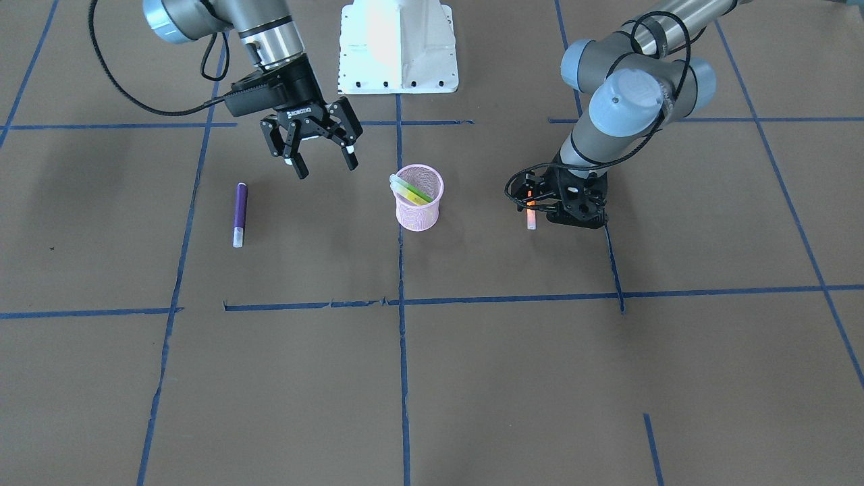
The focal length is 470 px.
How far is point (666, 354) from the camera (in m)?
0.815
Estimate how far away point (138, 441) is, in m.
0.726
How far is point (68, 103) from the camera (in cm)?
97.6
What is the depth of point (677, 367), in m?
0.810
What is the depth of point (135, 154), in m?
0.937
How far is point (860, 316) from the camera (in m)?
0.857
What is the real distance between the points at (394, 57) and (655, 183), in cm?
61.1
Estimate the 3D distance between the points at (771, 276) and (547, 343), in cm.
46.2
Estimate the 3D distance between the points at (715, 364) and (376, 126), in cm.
78.7
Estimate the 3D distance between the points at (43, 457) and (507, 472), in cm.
71.0
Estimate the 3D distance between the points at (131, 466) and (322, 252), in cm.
44.1
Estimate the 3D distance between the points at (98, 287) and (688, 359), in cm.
104.2
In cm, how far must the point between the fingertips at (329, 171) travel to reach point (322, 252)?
19.5
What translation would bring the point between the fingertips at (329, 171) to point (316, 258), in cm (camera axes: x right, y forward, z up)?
-5.4, 13.0, -14.0
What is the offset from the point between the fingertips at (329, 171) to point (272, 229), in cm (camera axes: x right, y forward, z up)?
-14.2, 15.1, -8.4
